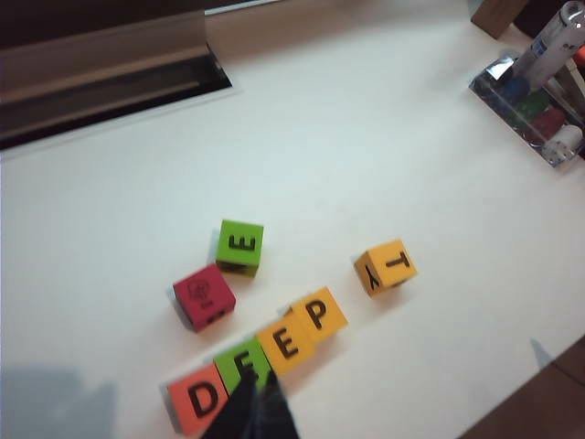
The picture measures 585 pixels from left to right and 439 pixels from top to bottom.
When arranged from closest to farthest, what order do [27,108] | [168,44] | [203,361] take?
[203,361] → [27,108] → [168,44]

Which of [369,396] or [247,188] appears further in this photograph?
[247,188]

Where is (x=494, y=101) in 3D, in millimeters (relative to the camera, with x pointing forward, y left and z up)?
(731, -341, 209)

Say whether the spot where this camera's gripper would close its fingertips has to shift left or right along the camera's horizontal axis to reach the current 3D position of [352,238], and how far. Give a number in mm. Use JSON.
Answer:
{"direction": "right", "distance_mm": 82}

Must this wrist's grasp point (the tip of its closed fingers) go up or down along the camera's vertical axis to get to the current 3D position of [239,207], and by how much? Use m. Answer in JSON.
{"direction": "up", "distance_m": 0.056}

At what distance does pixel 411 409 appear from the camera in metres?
0.500

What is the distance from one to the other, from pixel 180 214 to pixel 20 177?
197mm

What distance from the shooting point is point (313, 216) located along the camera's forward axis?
579 millimetres

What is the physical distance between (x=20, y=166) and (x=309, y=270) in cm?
38.6

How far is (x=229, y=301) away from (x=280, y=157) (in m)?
0.240

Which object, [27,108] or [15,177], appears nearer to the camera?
[15,177]

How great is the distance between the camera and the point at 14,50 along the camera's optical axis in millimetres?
524

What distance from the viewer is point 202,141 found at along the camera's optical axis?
59.1 cm

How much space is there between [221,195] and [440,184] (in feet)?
1.104

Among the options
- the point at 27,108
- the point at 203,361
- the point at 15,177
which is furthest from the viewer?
the point at 27,108

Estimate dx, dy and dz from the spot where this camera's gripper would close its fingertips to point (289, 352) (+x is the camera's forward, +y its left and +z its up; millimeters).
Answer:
(353, 3, -104)

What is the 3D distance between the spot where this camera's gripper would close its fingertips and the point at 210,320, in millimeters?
395

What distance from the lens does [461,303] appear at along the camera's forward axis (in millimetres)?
572

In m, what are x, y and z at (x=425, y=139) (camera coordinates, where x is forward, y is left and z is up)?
(0.679, -0.204, 0.133)

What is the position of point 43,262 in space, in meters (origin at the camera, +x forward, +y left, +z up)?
(0.481, 0.296, -0.048)

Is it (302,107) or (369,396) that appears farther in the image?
(302,107)

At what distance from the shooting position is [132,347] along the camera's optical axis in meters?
0.464

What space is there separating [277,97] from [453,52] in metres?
0.369

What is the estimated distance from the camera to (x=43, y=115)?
0.556 m

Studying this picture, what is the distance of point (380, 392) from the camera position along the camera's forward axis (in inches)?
19.68

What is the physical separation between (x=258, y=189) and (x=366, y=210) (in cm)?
16.0

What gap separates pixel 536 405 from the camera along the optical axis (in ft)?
2.025
